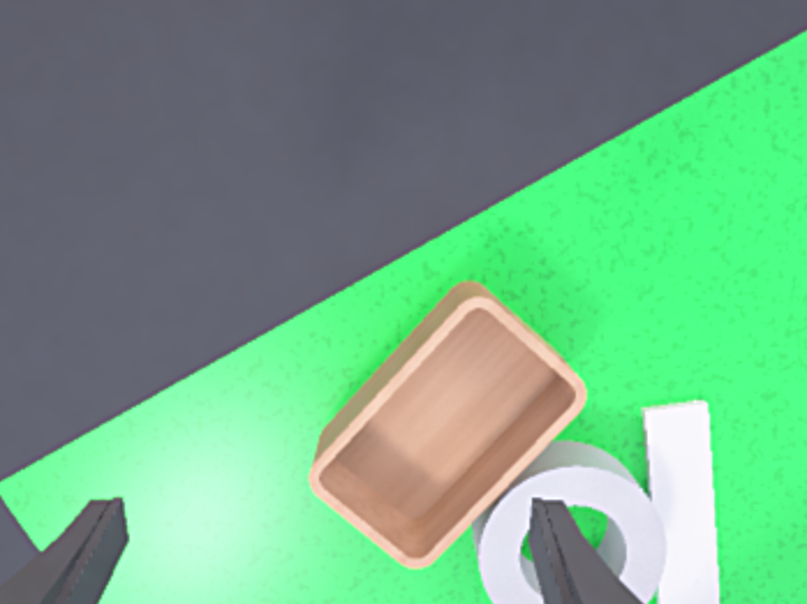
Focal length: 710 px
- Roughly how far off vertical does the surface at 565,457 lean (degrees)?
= 1
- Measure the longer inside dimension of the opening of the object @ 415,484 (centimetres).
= 6.8
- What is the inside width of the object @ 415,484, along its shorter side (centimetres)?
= 3.9
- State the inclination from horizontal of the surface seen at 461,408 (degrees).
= 0
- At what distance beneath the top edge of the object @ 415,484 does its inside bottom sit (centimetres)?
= 2.3
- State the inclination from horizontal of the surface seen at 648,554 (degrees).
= 0
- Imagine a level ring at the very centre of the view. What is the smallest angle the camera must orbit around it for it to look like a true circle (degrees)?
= 12
